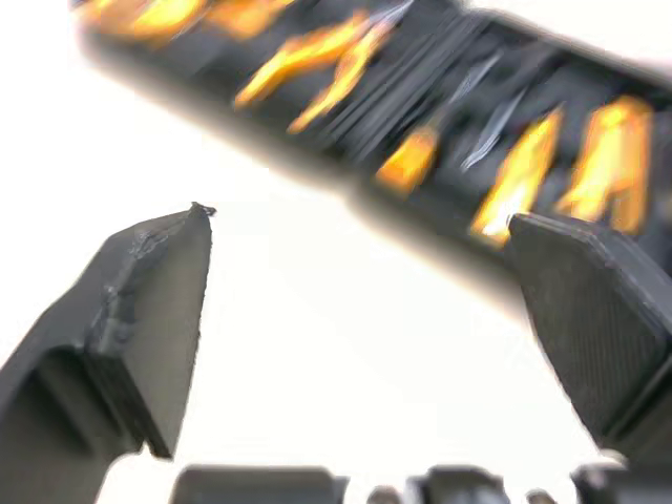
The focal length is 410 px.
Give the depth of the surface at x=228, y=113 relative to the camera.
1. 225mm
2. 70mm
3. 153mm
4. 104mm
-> 1. 225mm
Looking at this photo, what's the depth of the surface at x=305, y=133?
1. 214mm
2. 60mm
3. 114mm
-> 1. 214mm
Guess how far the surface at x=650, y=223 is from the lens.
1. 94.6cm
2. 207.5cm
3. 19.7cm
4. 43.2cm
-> 3. 19.7cm
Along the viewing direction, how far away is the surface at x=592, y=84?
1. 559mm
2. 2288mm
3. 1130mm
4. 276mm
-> 4. 276mm
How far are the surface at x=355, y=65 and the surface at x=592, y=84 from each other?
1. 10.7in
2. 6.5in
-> 2. 6.5in
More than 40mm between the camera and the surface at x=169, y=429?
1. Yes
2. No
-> 1. Yes
